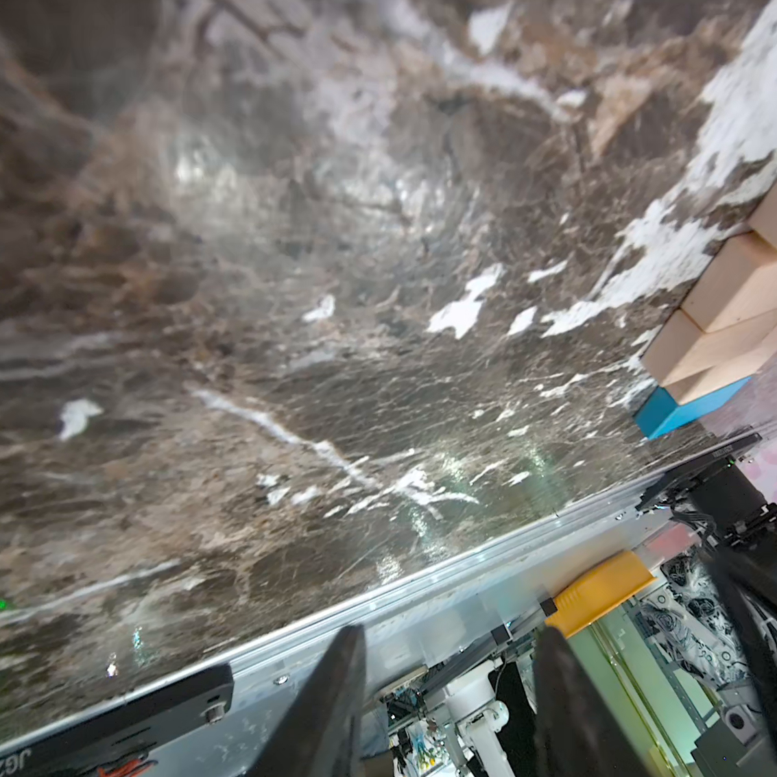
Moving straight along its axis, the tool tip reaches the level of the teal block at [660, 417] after 146 millimeters.
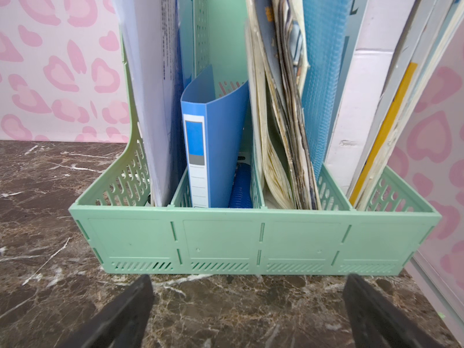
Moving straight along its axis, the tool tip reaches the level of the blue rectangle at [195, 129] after 85 millimeters.
